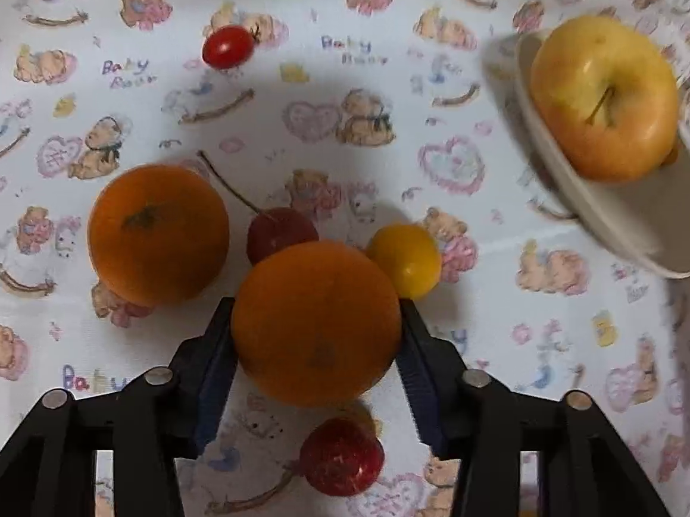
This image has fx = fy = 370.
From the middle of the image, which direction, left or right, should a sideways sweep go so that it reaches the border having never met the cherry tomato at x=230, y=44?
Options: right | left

right

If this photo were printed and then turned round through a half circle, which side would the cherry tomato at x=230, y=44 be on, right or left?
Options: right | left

right

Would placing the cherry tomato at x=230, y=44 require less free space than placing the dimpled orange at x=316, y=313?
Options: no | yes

yes

